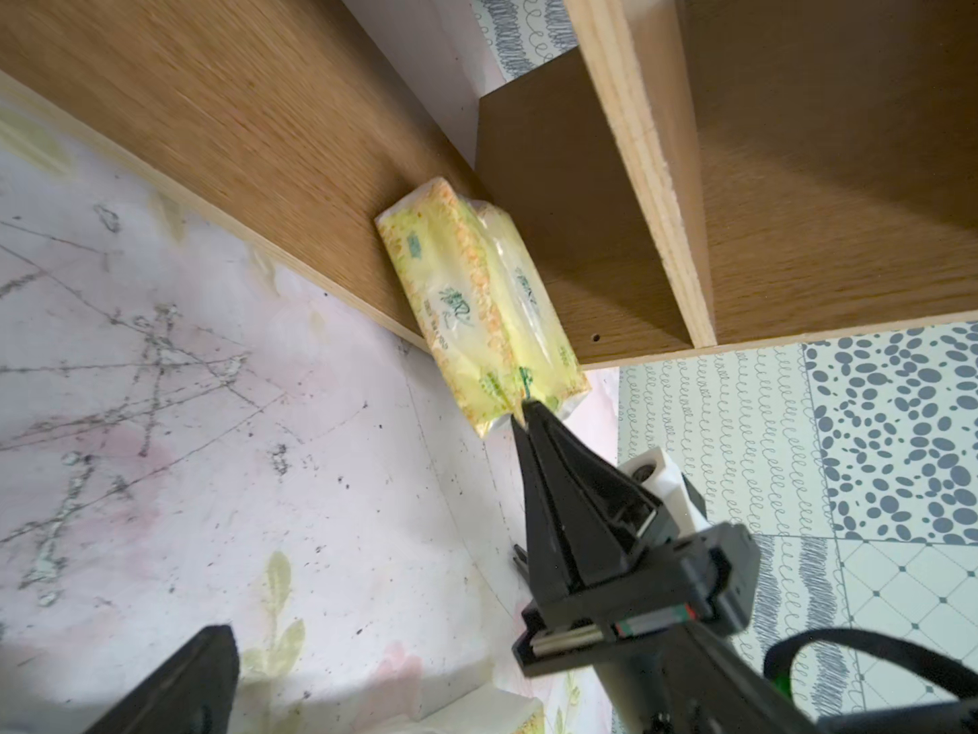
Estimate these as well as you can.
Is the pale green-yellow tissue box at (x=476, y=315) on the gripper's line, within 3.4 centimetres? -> Yes.
